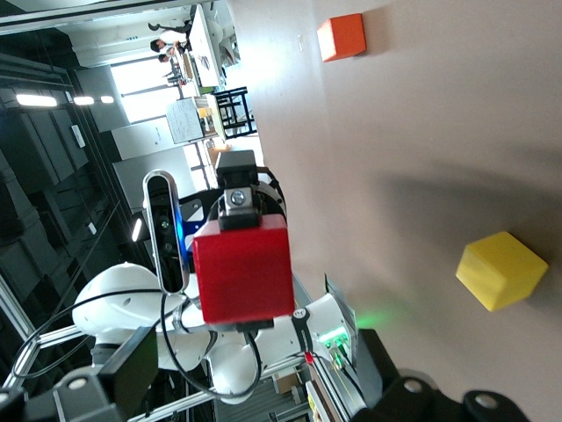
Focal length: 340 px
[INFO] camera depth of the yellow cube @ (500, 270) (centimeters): 30.1
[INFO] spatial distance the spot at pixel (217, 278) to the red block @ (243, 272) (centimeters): 2.0
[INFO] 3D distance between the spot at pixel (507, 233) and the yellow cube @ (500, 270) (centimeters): 5.3
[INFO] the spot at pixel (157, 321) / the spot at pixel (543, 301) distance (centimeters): 56.3
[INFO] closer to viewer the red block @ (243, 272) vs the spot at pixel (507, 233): red block @ (243, 272)
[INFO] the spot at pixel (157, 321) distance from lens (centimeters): 60.5
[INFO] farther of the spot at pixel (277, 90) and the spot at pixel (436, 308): spot at pixel (277, 90)
